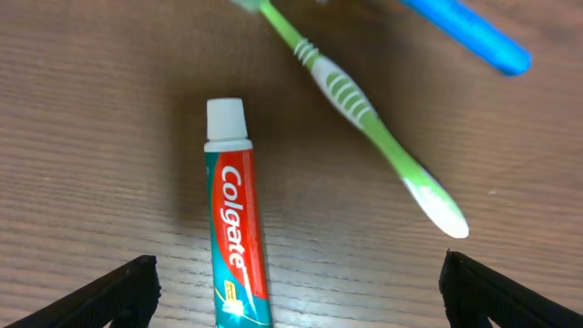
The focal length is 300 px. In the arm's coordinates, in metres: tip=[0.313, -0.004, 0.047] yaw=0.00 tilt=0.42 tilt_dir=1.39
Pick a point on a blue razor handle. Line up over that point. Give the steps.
Blue razor handle: pixel (474, 36)
Spot straight below the gripper: (283, 225)
Error right in the image ~ 0.091 m
Error up in the image ~ 0.095 m
Image right, in the arm's axes = (cos(yaw), sin(yaw)) = (cos(0.00), sin(0.00)) = (1.000, 0.000)
Image up, in the arm's axes = (-sin(yaw), cos(yaw)) = (0.000, 1.000)
Move = error right * image right + error up * image up = 0.091 * (1.000, 0.000) + 0.095 * (0.000, 1.000) = (0.091, 0.095) m
Goal = tip + move = (0.313, -0.004) + (0.091, 0.095) = (0.404, 0.091) m
Distance to move = sqrt(0.091**2 + 0.095**2) = 0.132 m
Lined up before moving (within 0.02 m)? 0.132 >= 0.02, so no
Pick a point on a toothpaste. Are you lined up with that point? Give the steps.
Toothpaste: pixel (235, 241)
Spot straight below the gripper: (283, 225)
Error right in the image ~ -0.022 m
Error up in the image ~ -0.002 m
Image right, in the arm's axes = (cos(yaw), sin(yaw)) = (cos(0.00), sin(0.00)) = (1.000, 0.000)
Image up, in the arm's axes = (-sin(yaw), cos(yaw)) = (0.000, 1.000)
Move = error right * image right + error up * image up = -0.022 * (1.000, 0.000) + (-0.002) * (0.000, 1.000) = (-0.022, -0.002) m
Goal = tip + move = (0.313, -0.004) + (-0.022, -0.002) = (0.291, -0.006) m
Distance to move = sqrt((-0.022)**2 + (-0.002)**2) = 0.022 m
Lined up (within 0.02 m)? 0.022 >= 0.02, so no
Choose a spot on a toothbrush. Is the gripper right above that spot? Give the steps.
Toothbrush: pixel (364, 128)
Spot straight below the gripper: (283, 225)
Error right in the image ~ 0.039 m
Error up in the image ~ 0.050 m
Image right, in the arm's axes = (cos(yaw), sin(yaw)) = (cos(0.00), sin(0.00)) = (1.000, 0.000)
Image up, in the arm's axes = (-sin(yaw), cos(yaw)) = (0.000, 1.000)
Move = error right * image right + error up * image up = 0.039 * (1.000, 0.000) + 0.050 * (0.000, 1.000) = (0.039, 0.050) m
Goal = tip + move = (0.313, -0.004) + (0.039, 0.050) = (0.352, 0.046) m
Distance to move = sqrt(0.039**2 + 0.050**2) = 0.063 m
Lined up (within 0.02 m)? 0.063 >= 0.02, so no
